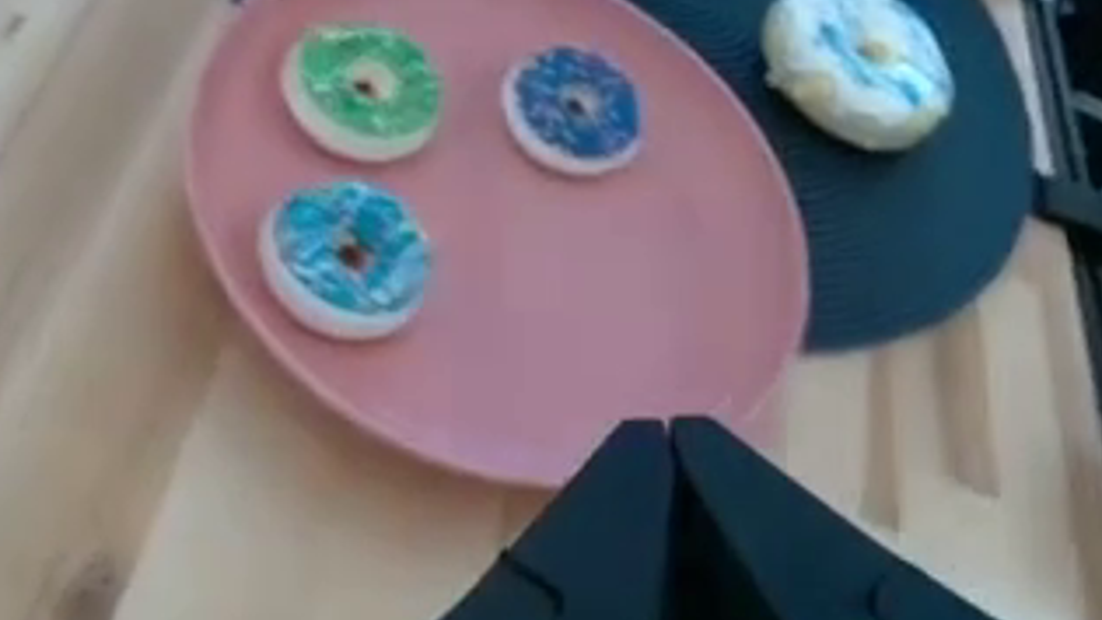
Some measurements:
Would the blue sprinkled donut near x=568, y=92 fit inside a box that only just holds the pink plate near x=620, y=295?
yes
If the pink plate near x=620, y=295 and the blue sprinkled donut near x=568, y=92 were each laid flat in a case, which would need the shorter case, the blue sprinkled donut near x=568, y=92 or the pink plate near x=620, y=295?
the blue sprinkled donut
Suppose this picture is shown in an ordinary, unmirrored preview. Does the blue sprinkled donut near x=568, y=92 appear on the left or right side of the green donut near x=365, y=71?
right
Which piece, right or left, would the blue sprinkled donut near x=568, y=92 land in if the picture were sliced top to bottom at a point between the blue sprinkled donut near x=568, y=92 and the green donut near x=365, y=71?
right
